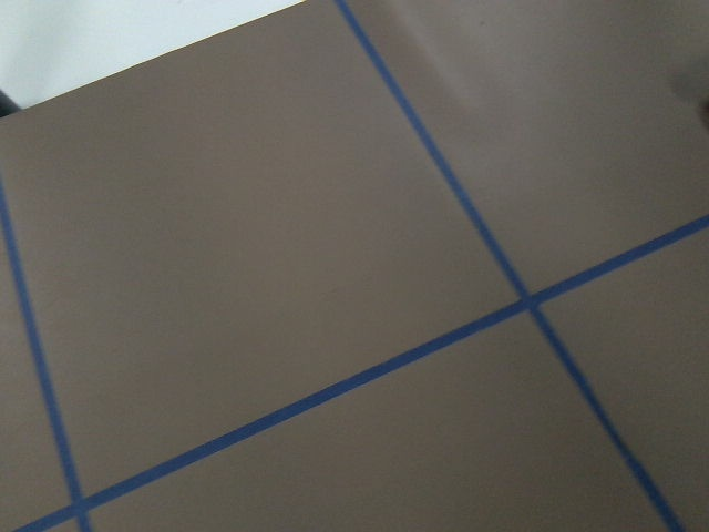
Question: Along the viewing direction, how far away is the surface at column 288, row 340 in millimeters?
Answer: 436

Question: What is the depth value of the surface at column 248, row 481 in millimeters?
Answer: 401

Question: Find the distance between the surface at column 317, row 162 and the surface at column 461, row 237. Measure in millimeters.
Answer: 154

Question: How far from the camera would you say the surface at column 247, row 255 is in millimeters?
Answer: 464

